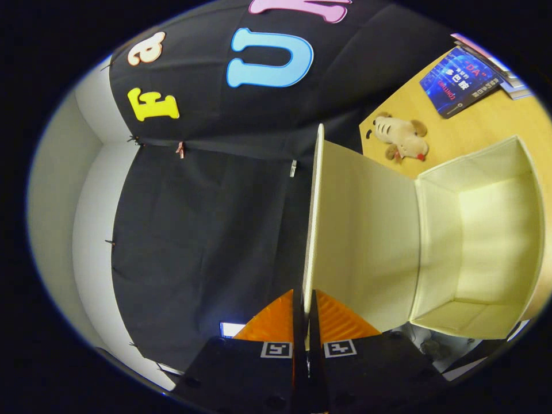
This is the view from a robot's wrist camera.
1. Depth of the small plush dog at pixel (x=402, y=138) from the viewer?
412 mm
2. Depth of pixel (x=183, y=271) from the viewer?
815 mm
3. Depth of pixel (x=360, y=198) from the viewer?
189 mm
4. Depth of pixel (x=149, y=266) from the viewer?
787 mm
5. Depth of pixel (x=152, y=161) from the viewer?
952 mm
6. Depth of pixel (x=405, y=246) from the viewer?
198 mm
